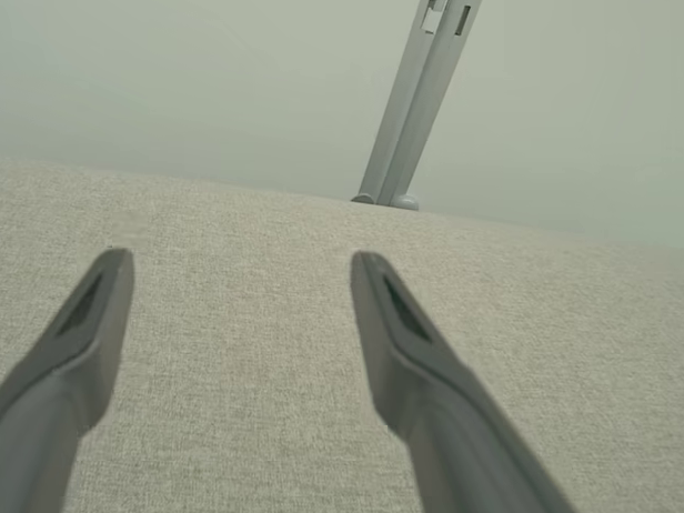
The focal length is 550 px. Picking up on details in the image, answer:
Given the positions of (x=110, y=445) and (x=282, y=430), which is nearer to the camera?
(x=110, y=445)

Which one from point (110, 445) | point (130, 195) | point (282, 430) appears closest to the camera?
point (110, 445)

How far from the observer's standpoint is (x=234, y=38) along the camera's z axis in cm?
63.7

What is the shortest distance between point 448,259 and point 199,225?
0.178m

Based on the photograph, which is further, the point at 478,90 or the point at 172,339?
the point at 478,90

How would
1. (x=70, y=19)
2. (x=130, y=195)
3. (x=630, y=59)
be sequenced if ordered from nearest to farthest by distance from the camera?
(x=130, y=195)
(x=70, y=19)
(x=630, y=59)

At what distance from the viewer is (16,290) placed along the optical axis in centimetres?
25.3

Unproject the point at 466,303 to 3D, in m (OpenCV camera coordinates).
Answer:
(0.075, 0.029, 0.362)

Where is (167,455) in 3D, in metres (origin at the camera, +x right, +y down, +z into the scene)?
(-0.069, 0.080, 0.209)

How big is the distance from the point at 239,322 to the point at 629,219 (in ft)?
2.601

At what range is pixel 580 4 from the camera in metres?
0.715

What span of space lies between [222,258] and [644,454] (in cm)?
23.8

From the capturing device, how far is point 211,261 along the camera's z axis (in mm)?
323

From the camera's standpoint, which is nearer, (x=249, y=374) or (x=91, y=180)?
(x=249, y=374)

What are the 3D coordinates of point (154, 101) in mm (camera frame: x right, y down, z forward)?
(-235, -200, 655)

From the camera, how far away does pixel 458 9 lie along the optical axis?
0.685 metres

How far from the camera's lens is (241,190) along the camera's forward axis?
0.429 m

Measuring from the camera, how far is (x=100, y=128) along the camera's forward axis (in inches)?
25.86

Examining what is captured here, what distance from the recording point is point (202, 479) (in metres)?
0.207

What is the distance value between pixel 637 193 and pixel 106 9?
0.786 meters

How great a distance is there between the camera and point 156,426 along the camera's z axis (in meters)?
0.217

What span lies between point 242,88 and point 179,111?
87 millimetres

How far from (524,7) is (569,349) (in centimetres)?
50.9
